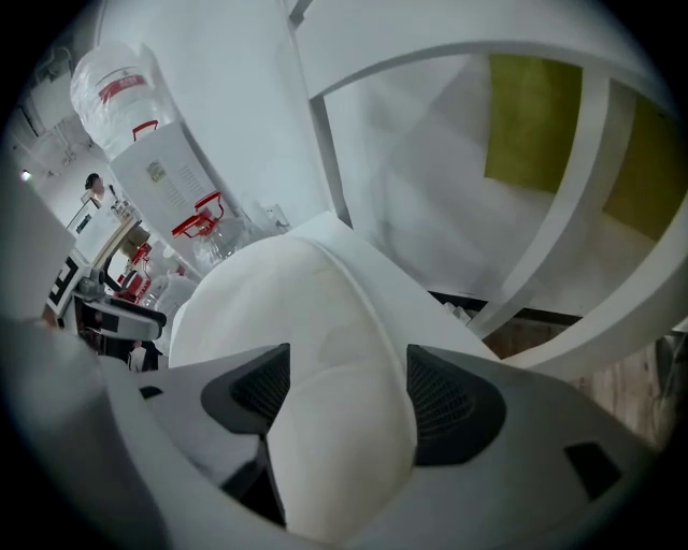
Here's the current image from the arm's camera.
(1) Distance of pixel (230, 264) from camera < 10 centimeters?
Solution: No
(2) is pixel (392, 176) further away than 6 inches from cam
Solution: Yes
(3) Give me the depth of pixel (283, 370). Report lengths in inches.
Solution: 3.1 inches
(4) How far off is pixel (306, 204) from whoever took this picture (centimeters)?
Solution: 43.5 centimeters
